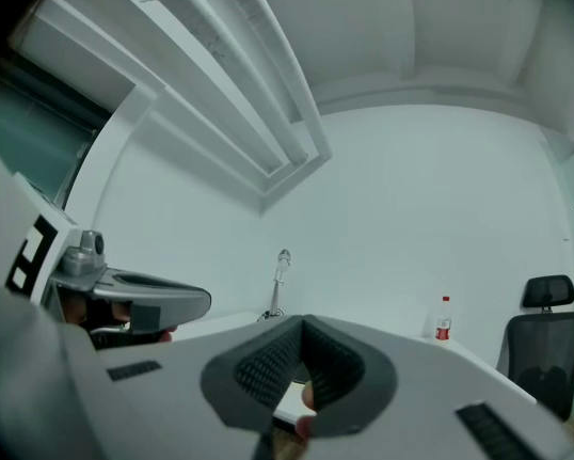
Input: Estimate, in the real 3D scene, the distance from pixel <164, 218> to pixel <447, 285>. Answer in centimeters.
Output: The direct distance between pixel <164, 218> and pixel <447, 285> works out to 139.7 cm.
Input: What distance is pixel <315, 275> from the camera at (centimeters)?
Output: From where the picture was taken, pixel <315, 275> is about 90.3 cm away.
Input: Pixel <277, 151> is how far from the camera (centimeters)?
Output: The distance from the camera to pixel <277, 151> is 121.2 cm.
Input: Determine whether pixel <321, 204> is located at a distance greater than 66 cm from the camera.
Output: Yes.
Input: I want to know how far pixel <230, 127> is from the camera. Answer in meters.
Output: Pixel <230, 127> appears at a camera distance of 0.932 m.
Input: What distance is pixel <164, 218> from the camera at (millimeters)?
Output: Seen from the camera, pixel <164, 218> lies at a depth of 644 mm.
